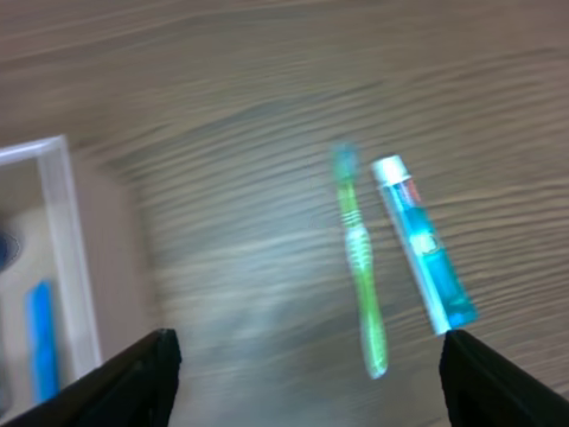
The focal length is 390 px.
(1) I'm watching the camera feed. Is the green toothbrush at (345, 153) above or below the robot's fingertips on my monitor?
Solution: In the image, the green toothbrush at (345, 153) is above the robot's fingertips.
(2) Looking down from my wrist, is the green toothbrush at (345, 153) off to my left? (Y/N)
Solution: N
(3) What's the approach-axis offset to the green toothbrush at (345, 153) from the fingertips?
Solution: The green toothbrush at (345, 153): 25.5 cm.
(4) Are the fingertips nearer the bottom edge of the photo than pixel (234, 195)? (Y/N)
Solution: Y.
